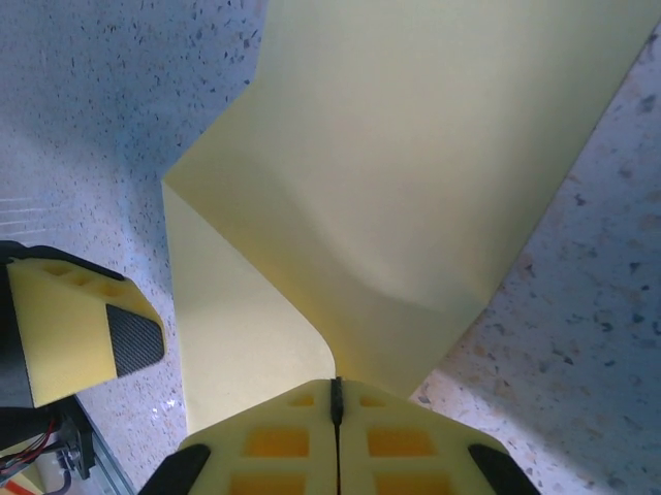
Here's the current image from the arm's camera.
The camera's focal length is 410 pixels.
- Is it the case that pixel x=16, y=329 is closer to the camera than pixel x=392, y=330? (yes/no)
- No.
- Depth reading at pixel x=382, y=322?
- 4.3 inches.
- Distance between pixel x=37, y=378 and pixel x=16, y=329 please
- 0.8 inches.
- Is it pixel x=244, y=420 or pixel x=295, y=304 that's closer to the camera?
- Pixel x=244, y=420.
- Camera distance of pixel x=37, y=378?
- 5.9 inches.
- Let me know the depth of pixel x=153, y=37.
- 6.6 inches.
